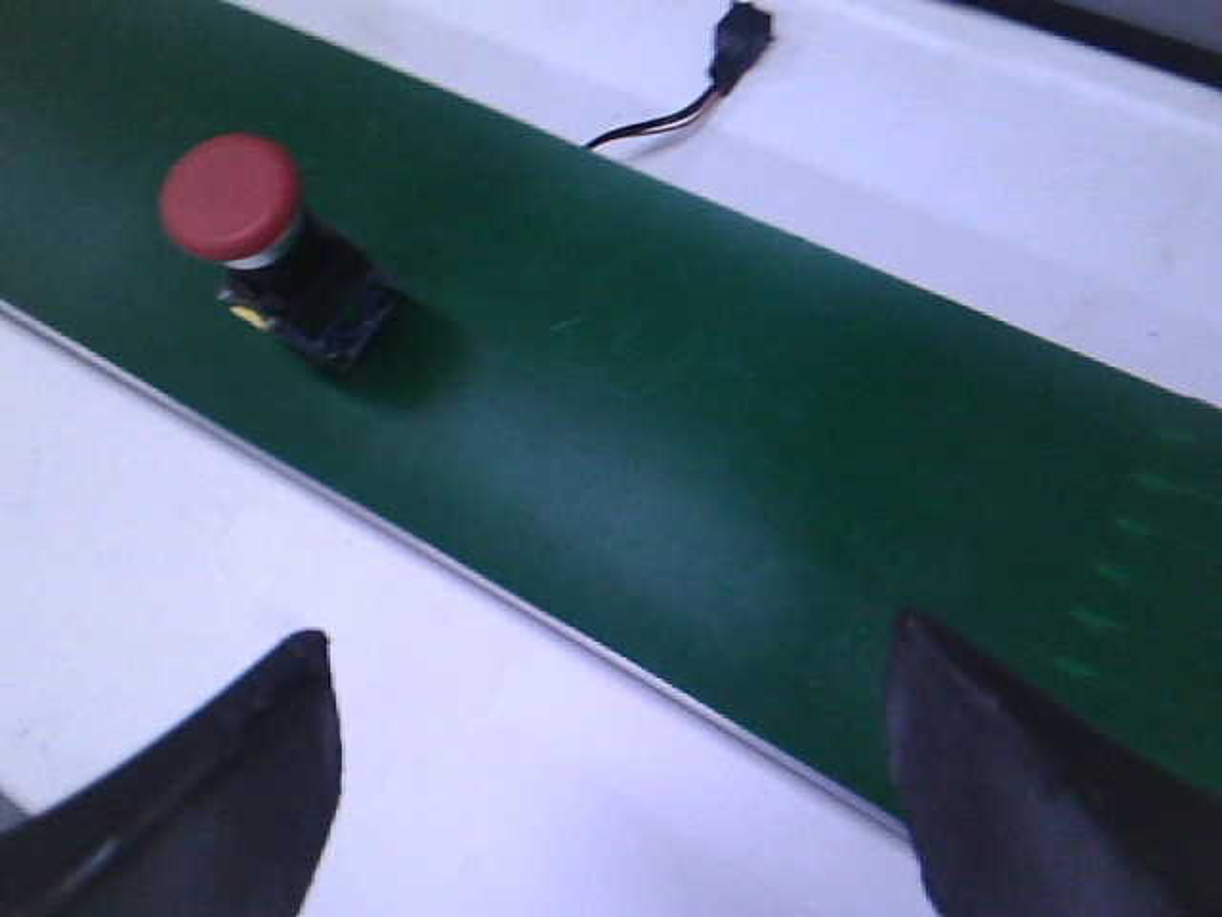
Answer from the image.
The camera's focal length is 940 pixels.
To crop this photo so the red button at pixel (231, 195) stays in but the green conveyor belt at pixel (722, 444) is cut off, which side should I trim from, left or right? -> right
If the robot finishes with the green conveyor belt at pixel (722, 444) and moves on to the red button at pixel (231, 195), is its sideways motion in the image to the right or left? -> left
